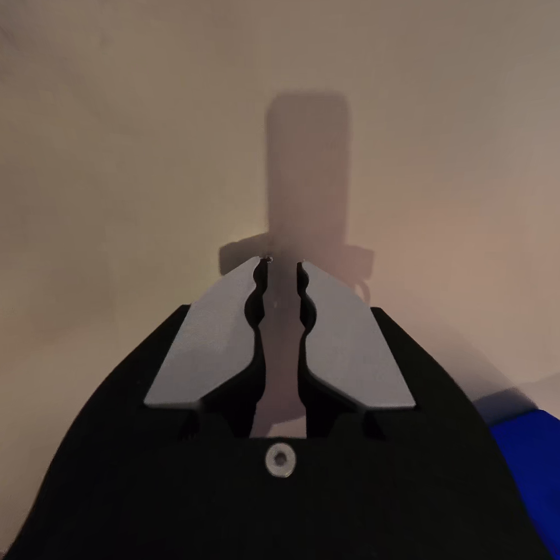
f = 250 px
[request] Give the 3D distance separating the spot at pixel column 195, row 15 and the spot at pixel column 512, row 175. Report lengths in m.
[reply] 0.197 m.
[request] Give the 3D distance separating the spot at pixel column 310, row 205 and the spot at pixel column 486, row 73. Report lengths in m.
[reply] 0.116 m.
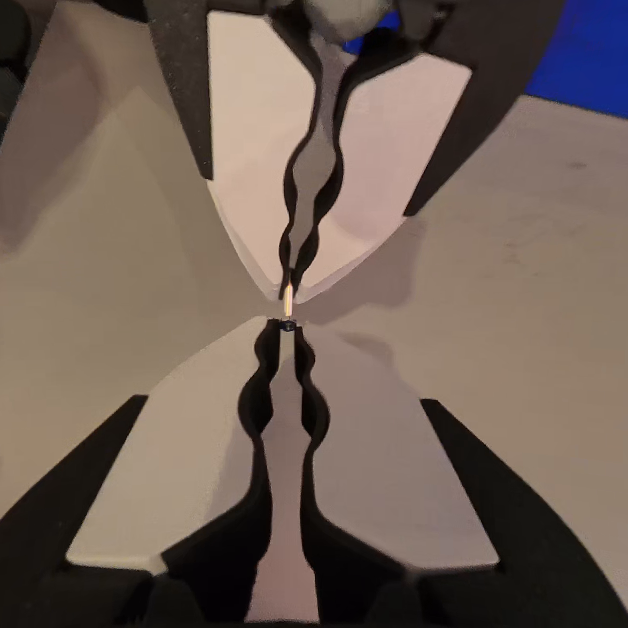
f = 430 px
[request] Give the 3D distance separating the spot at pixel column 544, row 530 and the spot at pixel column 421, row 255. Report lengths in m.
[reply] 0.256 m.
[request] Give the 3D distance separating the spot at pixel column 626, row 481 and the spot at pixel column 502, row 51. Report lengths in m.
[reply] 0.286 m.
